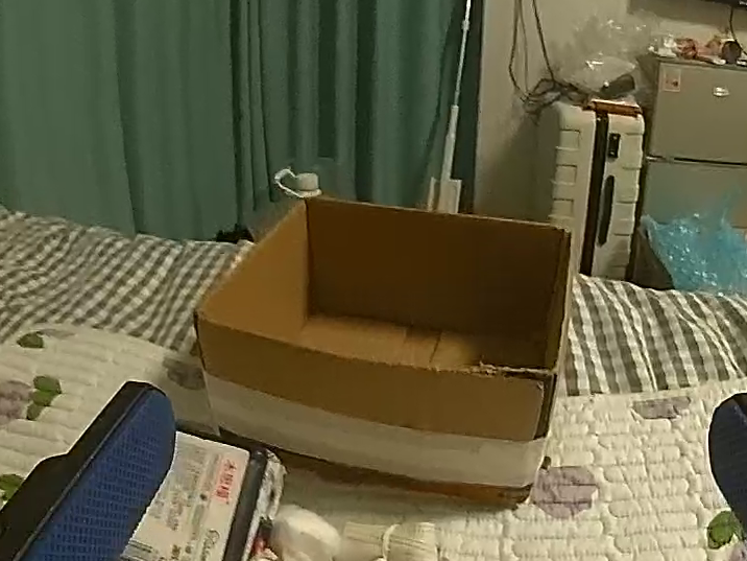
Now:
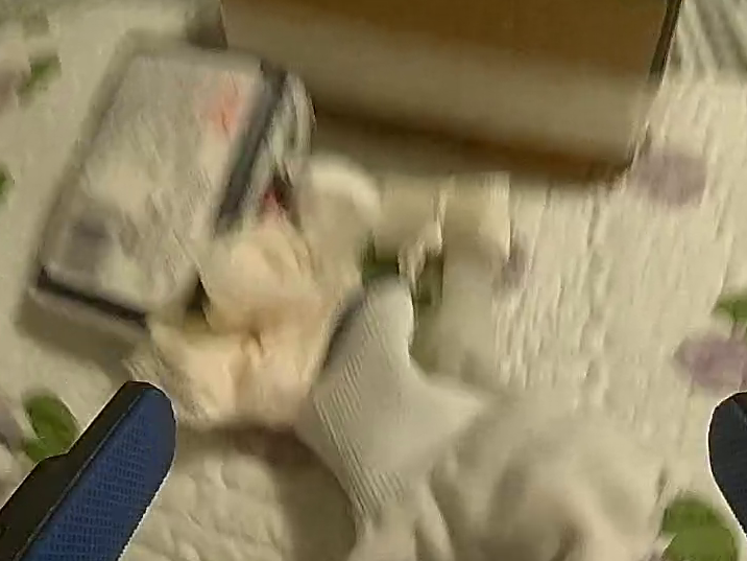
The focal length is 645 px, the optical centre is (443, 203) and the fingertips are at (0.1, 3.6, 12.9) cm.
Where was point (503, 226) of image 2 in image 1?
[431, 555]
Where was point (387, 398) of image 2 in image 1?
out of view
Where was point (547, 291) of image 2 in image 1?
out of view
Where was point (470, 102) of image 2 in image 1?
[402, 459]
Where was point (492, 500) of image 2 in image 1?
out of view
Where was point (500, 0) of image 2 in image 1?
[419, 389]
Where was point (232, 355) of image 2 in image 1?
out of view
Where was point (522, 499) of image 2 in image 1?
out of view
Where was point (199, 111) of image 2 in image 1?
[206, 484]
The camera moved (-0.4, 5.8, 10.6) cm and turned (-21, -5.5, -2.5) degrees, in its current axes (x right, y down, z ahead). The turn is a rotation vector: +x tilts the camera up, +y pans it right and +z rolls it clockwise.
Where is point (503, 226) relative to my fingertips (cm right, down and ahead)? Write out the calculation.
In image 1: (431, 555)
Lens distortion: too large to triangulate
Depth ≈ 26.6 cm
Right of the camera = (x - centre x) × depth / focal length = (503 - 443) × 26.6 / 645 = 2.5 cm
Down from the camera = (y - centre y) × depth / focal length = (226 - 203) × 26.6 / 645 = 0.9 cm
From the fingertips = (right, down, depth) - fingertips = (2.5, 0.9, 26.6) - (0.1, 3.6, 12.9) = (2.4, -2.7, 13.7) cm
Between the fingers? no
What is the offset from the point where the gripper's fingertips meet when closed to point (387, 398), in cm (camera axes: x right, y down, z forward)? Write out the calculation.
In image 1: out of view, so can't triangulate
Depth ≈ 18.4 cm
Right of the camera ≈ -1.7 cm
Down from the camera ≈ 5.8 cm
From the fingertips = (right, down, depth) - fingertips = (-1.7, 5.8, 18.4) - (0.1, 3.6, 12.9) = (-1.8, 2.2, 5.5) cm
Between the fingers? no
